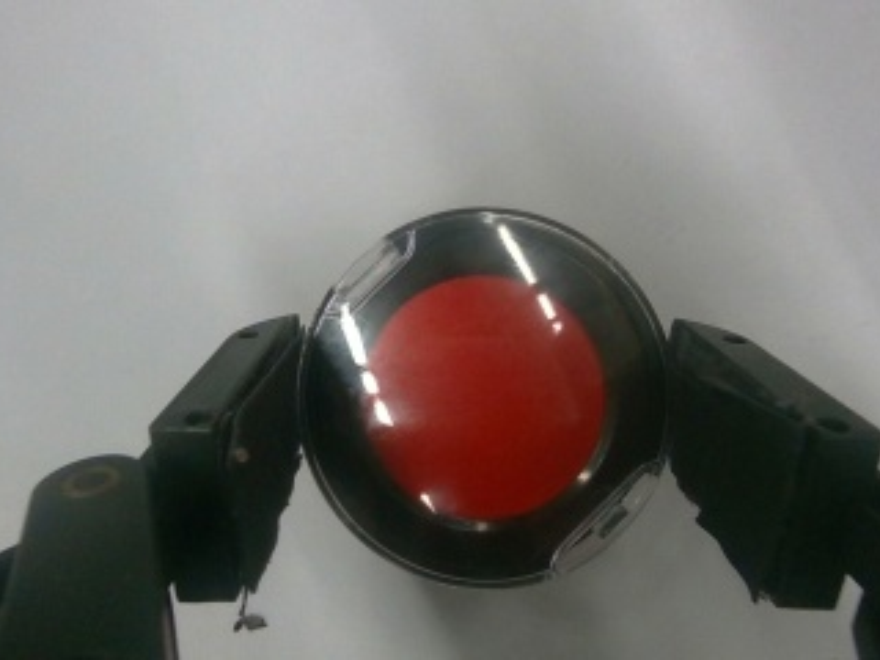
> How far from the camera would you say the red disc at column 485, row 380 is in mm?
82mm.
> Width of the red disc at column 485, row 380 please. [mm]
32mm.
